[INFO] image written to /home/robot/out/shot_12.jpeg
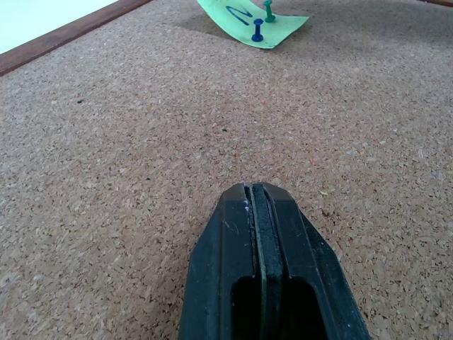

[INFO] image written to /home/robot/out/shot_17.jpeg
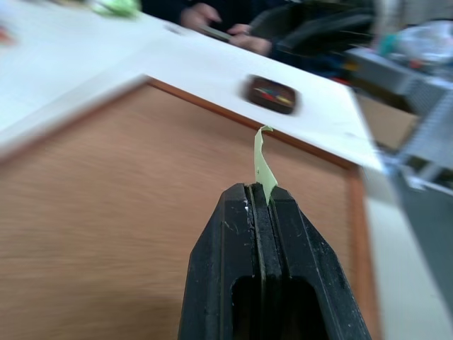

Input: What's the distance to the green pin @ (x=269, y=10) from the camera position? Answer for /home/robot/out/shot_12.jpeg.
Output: Roughly 20.1 cm from the viewpoint.
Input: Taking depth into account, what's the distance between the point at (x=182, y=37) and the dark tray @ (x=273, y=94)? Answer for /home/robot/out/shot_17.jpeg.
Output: Roughly 31.1 cm.
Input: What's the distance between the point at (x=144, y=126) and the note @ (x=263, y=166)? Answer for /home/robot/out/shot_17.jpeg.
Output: It's about 21.3 cm.
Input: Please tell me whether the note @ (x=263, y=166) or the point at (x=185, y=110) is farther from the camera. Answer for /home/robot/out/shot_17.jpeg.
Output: The point at (x=185, y=110) is the farther one.
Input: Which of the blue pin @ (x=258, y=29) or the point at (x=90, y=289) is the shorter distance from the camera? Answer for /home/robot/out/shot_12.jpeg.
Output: the point at (x=90, y=289)
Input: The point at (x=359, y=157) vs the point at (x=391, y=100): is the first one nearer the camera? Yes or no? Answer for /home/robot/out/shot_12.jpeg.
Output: Yes.
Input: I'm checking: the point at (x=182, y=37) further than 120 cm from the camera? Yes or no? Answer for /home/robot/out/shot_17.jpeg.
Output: No.
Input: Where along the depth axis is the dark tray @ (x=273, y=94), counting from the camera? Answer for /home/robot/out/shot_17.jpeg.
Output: Somewhere near 44.5 cm.
